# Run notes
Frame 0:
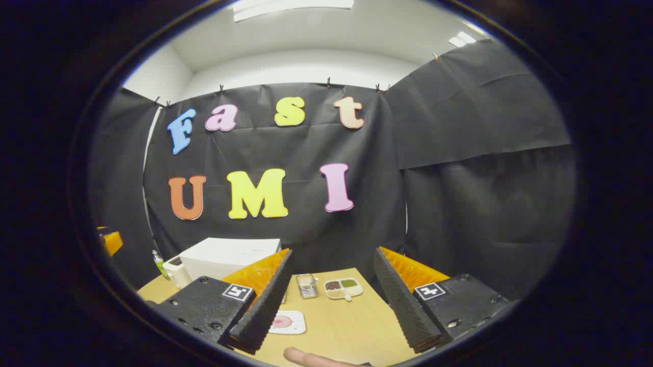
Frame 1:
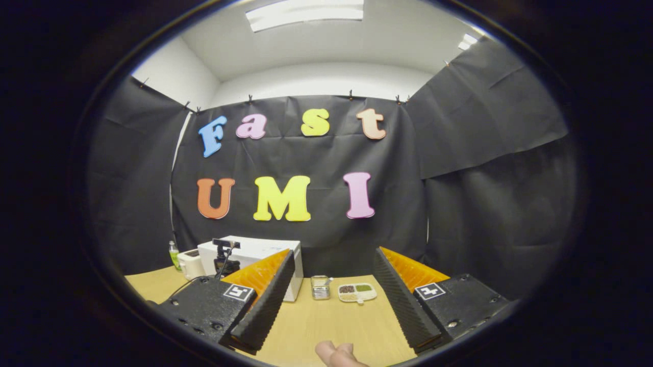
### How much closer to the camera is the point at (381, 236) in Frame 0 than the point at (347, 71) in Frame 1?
24.8 cm

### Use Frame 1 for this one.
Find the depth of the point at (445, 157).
Approximately 73.6 cm

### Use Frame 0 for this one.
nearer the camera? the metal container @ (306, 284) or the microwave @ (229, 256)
The microwave

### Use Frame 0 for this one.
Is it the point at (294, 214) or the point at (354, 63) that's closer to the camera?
The point at (294, 214)

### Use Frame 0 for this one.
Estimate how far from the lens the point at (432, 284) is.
Approximately 6.6 cm

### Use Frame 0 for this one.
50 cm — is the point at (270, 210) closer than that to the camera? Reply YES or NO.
NO

